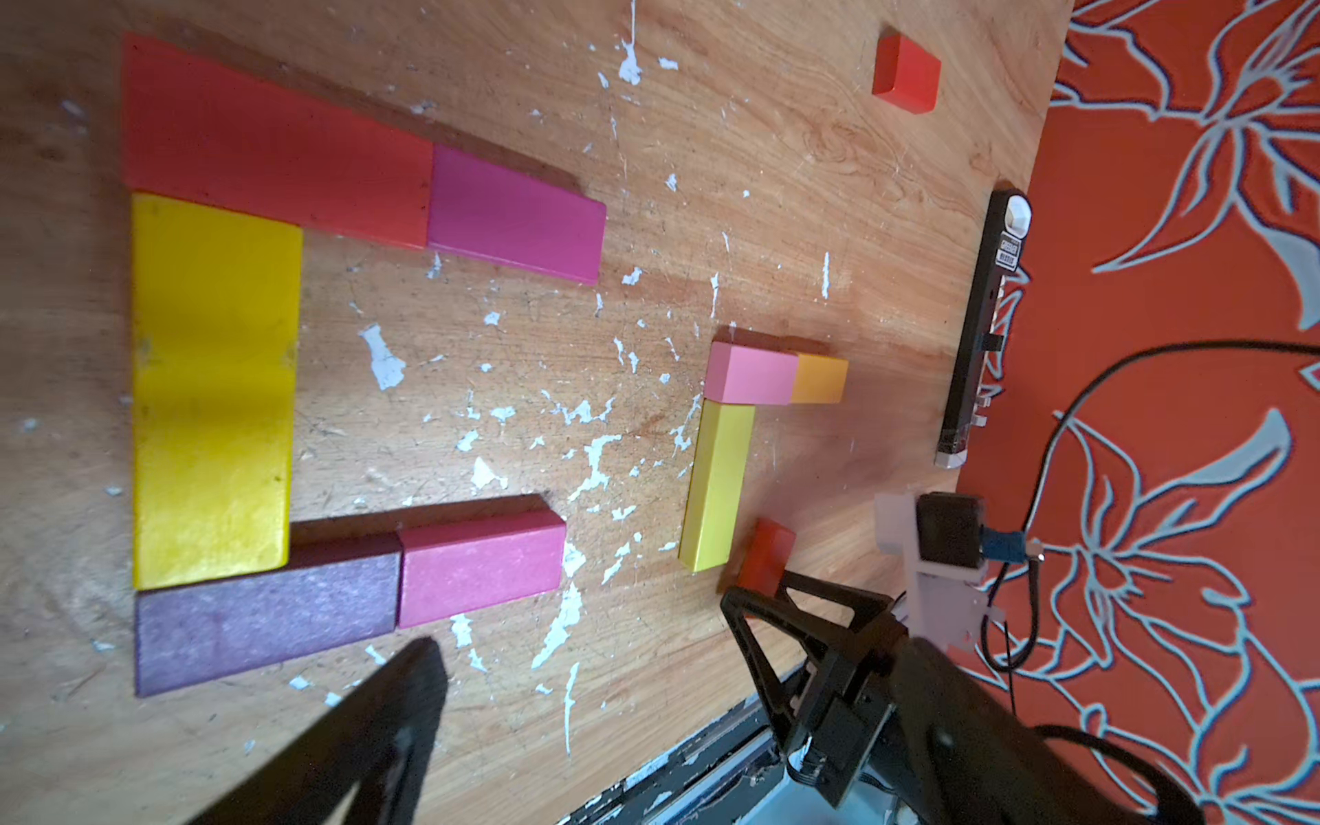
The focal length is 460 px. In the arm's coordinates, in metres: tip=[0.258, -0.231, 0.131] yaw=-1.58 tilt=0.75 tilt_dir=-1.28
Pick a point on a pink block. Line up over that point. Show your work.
Pink block: at (474, 565)
Going straight down, the gripper lands at: (472, 479)
Offset right in the image ≈ -0.007 m
Offset up in the image ≈ -0.025 m
Image right, in the arm's axes = (cos(yaw), sin(yaw)) = (cos(-1.58), sin(-1.58)) = (-0.009, -1.000)
Image up, in the arm's axes = (-sin(yaw), cos(yaw)) = (1.000, -0.009)
Move = offset right · image right + offset up · image up = -0.007 · (-0.009, -1.000) + (-0.025) · (1.000, -0.009) = (-0.025, 0.007) m
Target = tip + move = (0.258, -0.231) + (-0.025, 0.007) = (0.233, -0.224) m
Length of the move = √((-0.025)² + 0.007²) = 0.026 m
Lined up to begin with (within 0.02 m)? 0.026 ≥ 0.02, so no
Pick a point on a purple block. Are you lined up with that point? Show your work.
Purple block: at (217, 628)
Going straight down, the gripper lands at: (472, 479)
Offset right in the image ≈ -0.073 m
Offset up in the image ≈ -0.014 m
Image right, in the arm's axes = (cos(yaw), sin(yaw)) = (cos(-1.58), sin(-1.58)) = (-0.009, -1.000)
Image up, in the arm's axes = (-sin(yaw), cos(yaw)) = (1.000, -0.009)
Move = offset right · image right + offset up · image up = -0.073 · (-0.009, -1.000) + (-0.014) · (1.000, -0.009) = (-0.013, 0.073) m
Target = tip + move = (0.258, -0.231) + (-0.013, 0.073) = (0.245, -0.158) m
Length of the move = √((-0.013)² + 0.073²) = 0.074 m
Lined up (within 0.02 m)? 0.074 ≥ 0.02, so no
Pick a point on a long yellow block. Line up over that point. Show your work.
Long yellow block: at (217, 265)
Going straight down, the gripper lands at: (472, 479)
Offset right in the image ≈ -0.057 m
Offset up in the image ≈ 0.074 m
Image right, in the arm's axes = (cos(yaw), sin(yaw)) = (cos(-1.58), sin(-1.58)) = (-0.009, -1.000)
Image up, in the arm's axes = (-sin(yaw), cos(yaw)) = (1.000, -0.009)
Move = offset right · image right + offset up · image up = -0.057 · (-0.009, -1.000) + 0.074 · (1.000, -0.009) = (0.075, 0.056) m
Target = tip + move = (0.258, -0.231) + (0.075, 0.056) = (0.333, -0.175) m
Length of the move = √(0.075² + 0.056²) = 0.094 m
Lined up to begin with (within 0.02 m)? 0.094 ≥ 0.02, so no
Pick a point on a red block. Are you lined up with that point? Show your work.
Red block: at (231, 141)
Going straight down, the gripper lands at: (472, 479)
Offset right in the image ≈ -0.049 m
Offset up in the image ≈ 0.101 m
Image right, in the arm's axes = (cos(yaw), sin(yaw)) = (cos(-1.58), sin(-1.58)) = (-0.009, -1.000)
Image up, in the arm's axes = (-sin(yaw), cos(yaw)) = (1.000, -0.009)
Move = offset right · image right + offset up · image up = -0.049 · (-0.009, -1.000) + 0.101 · (1.000, -0.009) = (0.101, 0.048) m
Target = tip + move = (0.258, -0.231) + (0.101, 0.048) = (0.359, -0.183) m
Length of the move = √(0.101² + 0.048²) = 0.112 m
Lined up (within 0.02 m)? 0.112 ≥ 0.02, so no
